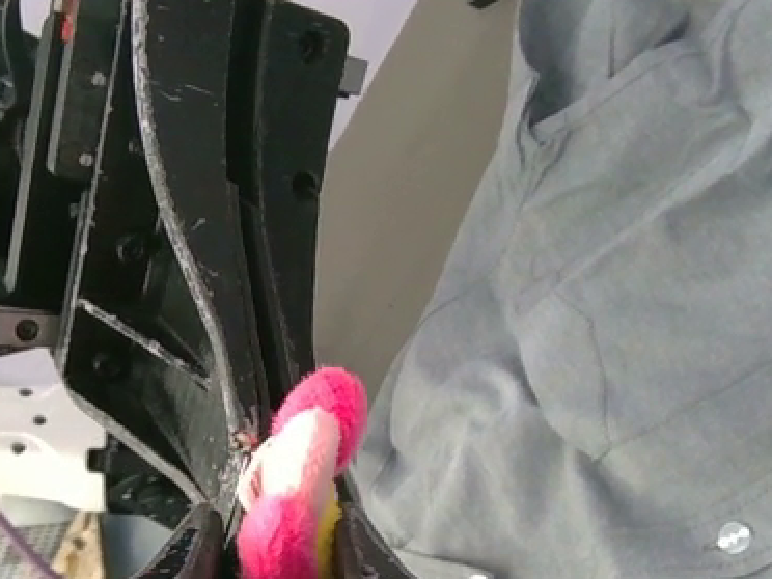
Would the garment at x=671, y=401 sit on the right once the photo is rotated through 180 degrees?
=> No.
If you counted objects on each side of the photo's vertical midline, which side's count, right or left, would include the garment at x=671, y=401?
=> Right.
